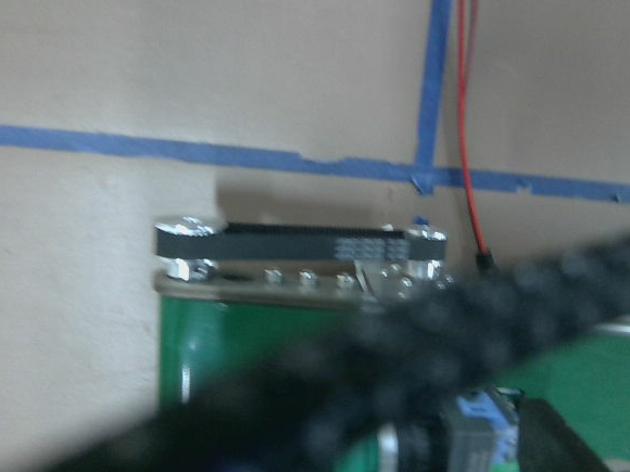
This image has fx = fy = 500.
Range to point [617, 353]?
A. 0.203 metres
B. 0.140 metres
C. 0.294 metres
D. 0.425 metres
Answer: A. 0.203 metres
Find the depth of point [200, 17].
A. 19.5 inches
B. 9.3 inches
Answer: B. 9.3 inches
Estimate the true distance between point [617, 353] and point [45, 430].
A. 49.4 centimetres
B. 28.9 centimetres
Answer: B. 28.9 centimetres
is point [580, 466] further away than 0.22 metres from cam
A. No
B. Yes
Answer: A. No
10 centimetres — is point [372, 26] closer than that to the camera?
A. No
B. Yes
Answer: A. No
